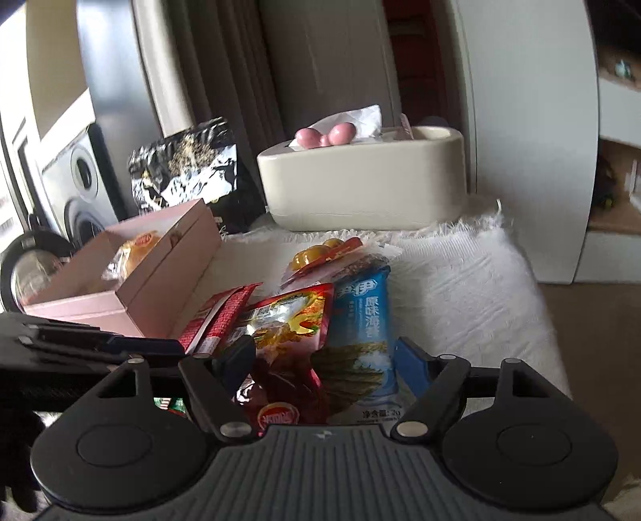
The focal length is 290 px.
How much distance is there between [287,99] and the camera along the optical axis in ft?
2.25

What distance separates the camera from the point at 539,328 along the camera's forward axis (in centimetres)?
16.7

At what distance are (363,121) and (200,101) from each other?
1.042 feet

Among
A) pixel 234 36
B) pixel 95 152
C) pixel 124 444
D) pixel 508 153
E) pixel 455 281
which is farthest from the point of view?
pixel 508 153

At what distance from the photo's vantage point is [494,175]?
0.77 meters

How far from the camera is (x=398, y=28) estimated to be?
0.79 metres

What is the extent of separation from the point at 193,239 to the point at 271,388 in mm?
226

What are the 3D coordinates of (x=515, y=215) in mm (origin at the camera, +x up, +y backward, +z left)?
(178, -808, -610)

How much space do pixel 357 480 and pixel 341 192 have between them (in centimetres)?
28.8

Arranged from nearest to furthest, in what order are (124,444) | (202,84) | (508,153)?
(124,444), (202,84), (508,153)

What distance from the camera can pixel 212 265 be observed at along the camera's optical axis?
330 mm

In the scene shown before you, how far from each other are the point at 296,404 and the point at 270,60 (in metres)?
0.79

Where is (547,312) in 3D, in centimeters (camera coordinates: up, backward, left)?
(-3.1, -17.8, -16.8)

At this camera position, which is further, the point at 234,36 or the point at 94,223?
the point at 94,223

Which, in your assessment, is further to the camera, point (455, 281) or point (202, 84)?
point (202, 84)

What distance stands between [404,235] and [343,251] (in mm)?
88

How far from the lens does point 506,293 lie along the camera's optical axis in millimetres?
203

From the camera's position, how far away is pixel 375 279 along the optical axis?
217mm

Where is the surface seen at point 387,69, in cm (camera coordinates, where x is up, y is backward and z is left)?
(50.9, -62.1, -15.9)

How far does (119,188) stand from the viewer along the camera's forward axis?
0.70 m

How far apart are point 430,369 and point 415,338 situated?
99mm

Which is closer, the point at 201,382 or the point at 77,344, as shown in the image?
the point at 201,382

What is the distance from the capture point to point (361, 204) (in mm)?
306
